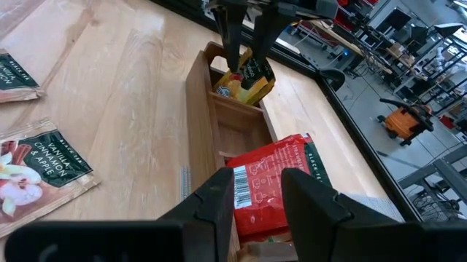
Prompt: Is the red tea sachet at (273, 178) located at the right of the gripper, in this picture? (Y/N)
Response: Y

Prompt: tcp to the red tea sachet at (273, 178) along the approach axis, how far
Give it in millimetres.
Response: 44

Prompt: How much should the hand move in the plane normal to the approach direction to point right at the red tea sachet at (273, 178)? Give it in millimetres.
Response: right 16, down 30

